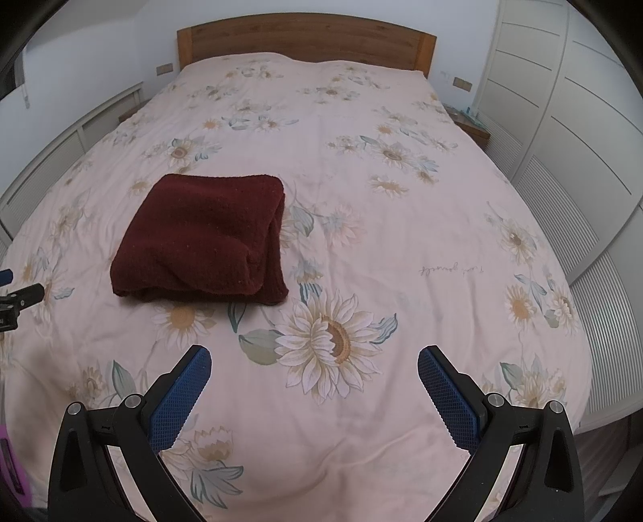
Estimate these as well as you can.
Let me know the depth of point [392, 122]. Answer in centimetres.
~74.5cm.
Please tell me whether point [173, 163] or point [528, 298] is farther from the camera.
Point [173, 163].
Point [380, 291] from point [392, 122], distance, in centimetres?
~72.3cm.
Depth reading at point [354, 341], in centimetres?
~30.0cm.
